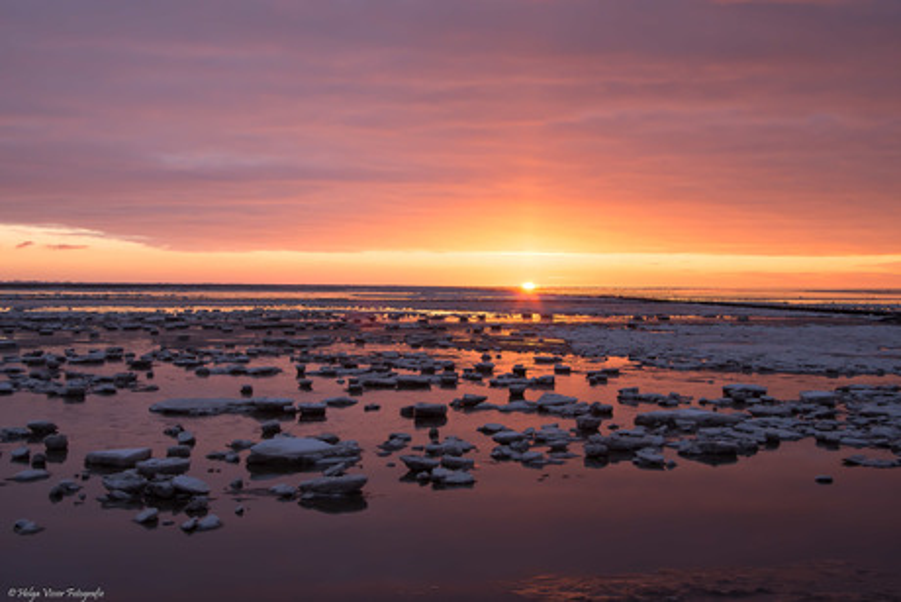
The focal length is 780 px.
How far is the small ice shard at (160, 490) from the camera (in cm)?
828.1
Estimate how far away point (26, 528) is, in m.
7.195
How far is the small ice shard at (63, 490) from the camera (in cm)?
844.5
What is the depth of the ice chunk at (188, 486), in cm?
830.5
